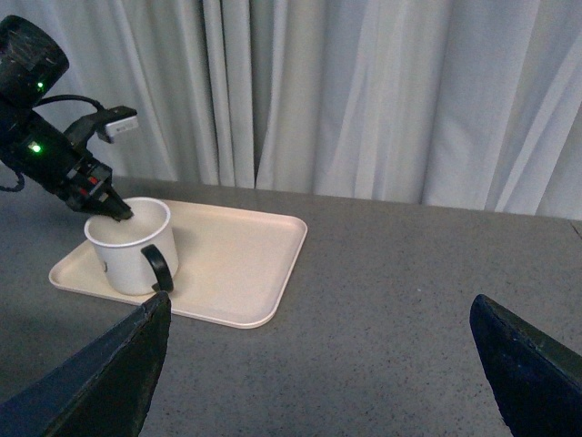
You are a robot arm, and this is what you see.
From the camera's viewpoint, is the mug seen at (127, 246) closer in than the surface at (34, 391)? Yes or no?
no
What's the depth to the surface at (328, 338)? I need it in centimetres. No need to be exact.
approx. 38 cm
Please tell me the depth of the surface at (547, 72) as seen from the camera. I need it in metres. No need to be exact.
approx. 0.45 m
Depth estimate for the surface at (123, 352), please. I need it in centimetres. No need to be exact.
approx. 7 cm
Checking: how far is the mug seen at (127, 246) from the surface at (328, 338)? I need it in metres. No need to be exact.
approx. 0.24 m
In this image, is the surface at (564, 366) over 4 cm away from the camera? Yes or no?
yes
